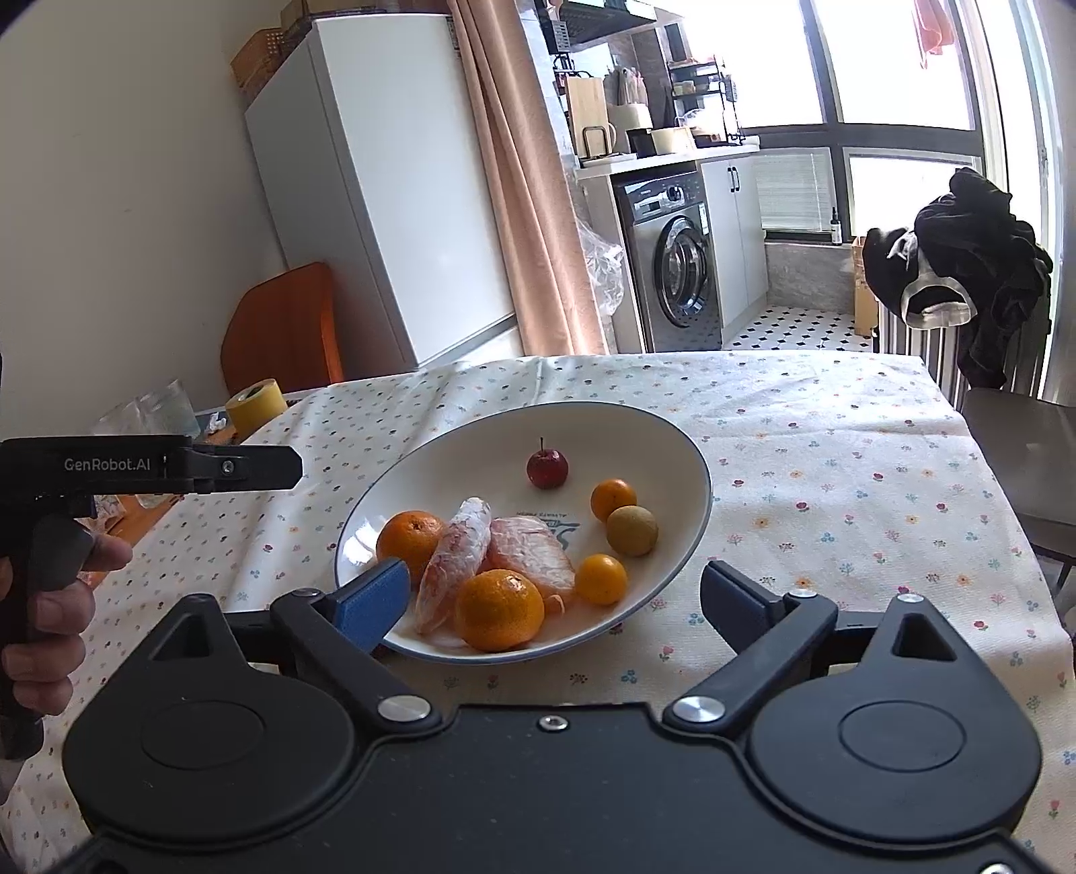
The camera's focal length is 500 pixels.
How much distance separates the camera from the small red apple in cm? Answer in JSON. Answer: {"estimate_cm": 32.1}
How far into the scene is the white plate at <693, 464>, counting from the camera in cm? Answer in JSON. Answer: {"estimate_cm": 26.2}
